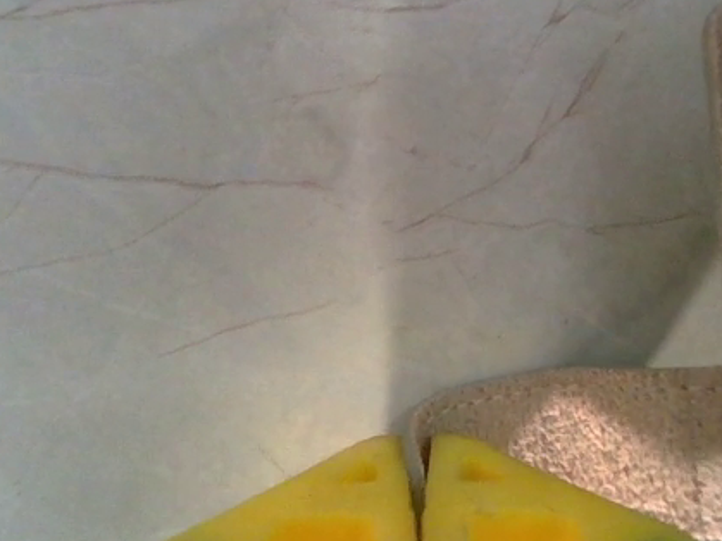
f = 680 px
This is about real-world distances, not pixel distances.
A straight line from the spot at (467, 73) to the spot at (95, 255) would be six centimetres long.
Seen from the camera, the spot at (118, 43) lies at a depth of nine centimetres.
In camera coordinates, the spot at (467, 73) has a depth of nine centimetres.
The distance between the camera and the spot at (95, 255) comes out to nine centimetres.
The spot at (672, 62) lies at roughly nine centimetres from the camera.
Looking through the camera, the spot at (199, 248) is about nine centimetres away.
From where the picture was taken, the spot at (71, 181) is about nine centimetres away.
